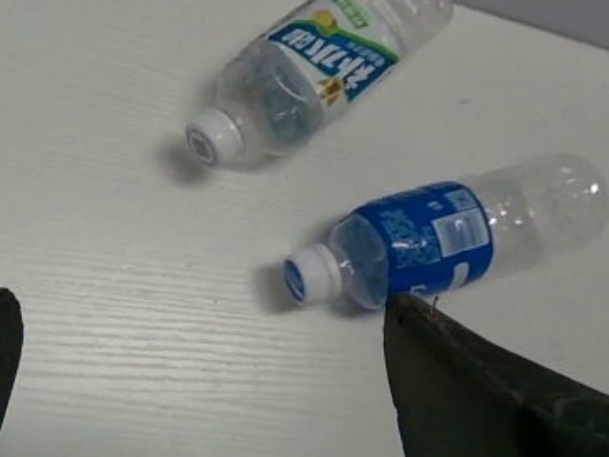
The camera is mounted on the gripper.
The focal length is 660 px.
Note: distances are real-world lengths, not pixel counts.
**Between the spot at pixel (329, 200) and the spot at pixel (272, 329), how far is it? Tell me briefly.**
~4 in

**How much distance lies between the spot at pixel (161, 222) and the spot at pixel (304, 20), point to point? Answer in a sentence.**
That's roughly 5 in.

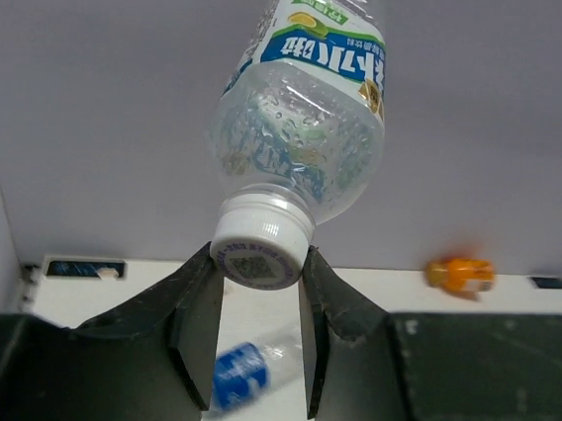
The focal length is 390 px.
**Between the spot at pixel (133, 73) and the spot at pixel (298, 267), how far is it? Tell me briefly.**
~15 in

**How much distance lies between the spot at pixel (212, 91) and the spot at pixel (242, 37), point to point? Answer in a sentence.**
That's roughly 3 in.

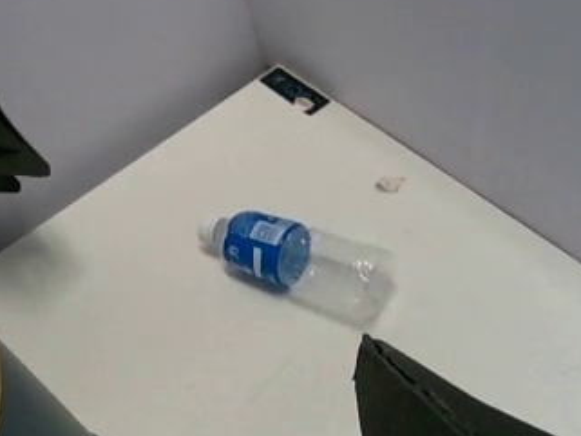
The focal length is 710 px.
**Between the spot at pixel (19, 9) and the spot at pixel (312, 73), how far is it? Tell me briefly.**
~14 in

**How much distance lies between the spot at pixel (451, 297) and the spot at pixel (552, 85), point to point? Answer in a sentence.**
That's roughly 8 in.

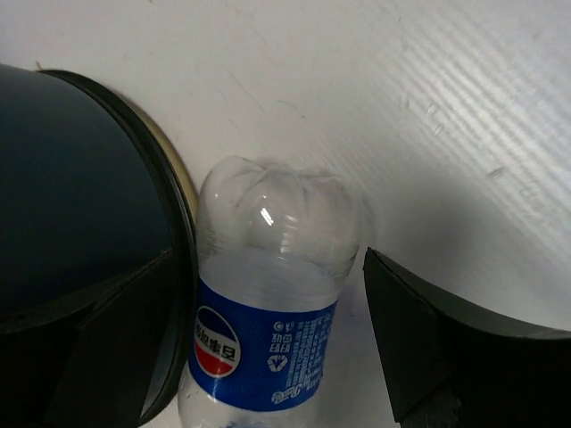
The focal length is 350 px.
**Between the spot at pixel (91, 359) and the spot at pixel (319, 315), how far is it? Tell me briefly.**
~3 in

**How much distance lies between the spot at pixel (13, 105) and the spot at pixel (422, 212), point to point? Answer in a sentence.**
That's roughly 7 in.

